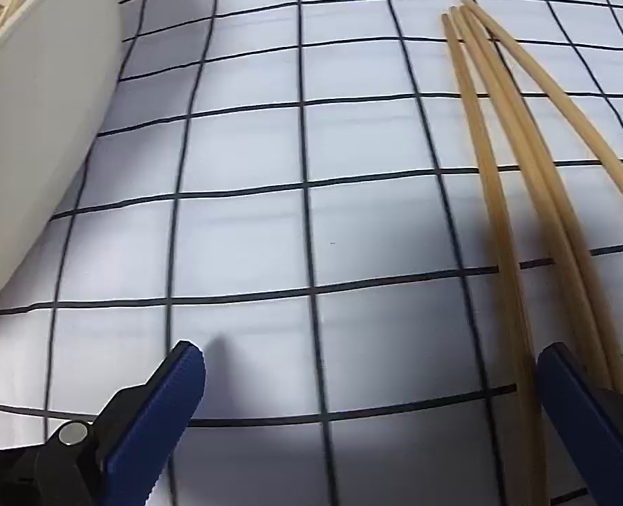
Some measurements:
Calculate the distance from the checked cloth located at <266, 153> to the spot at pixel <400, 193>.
5.2 centimeters
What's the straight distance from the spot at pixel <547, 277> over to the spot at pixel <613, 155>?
6.9 centimeters
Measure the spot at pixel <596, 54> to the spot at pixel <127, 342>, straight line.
24.8 centimeters
